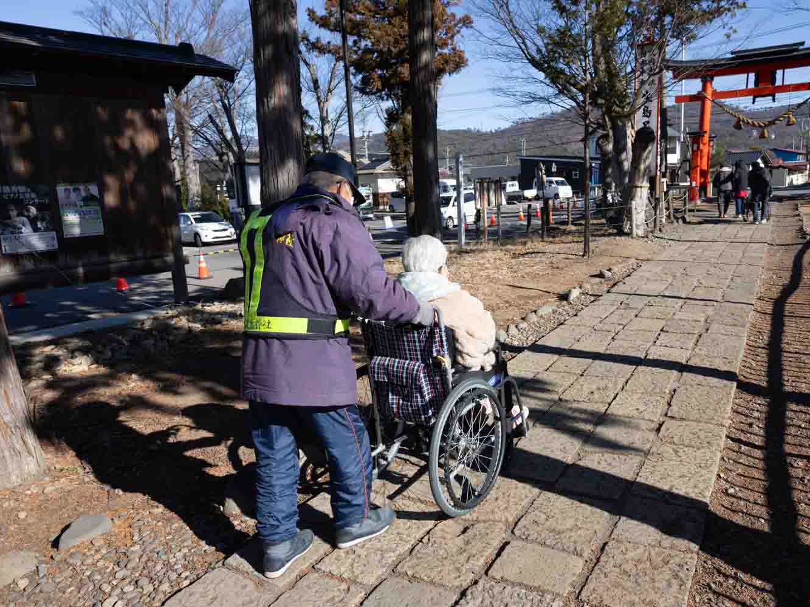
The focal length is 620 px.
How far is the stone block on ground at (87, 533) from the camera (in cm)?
284.0
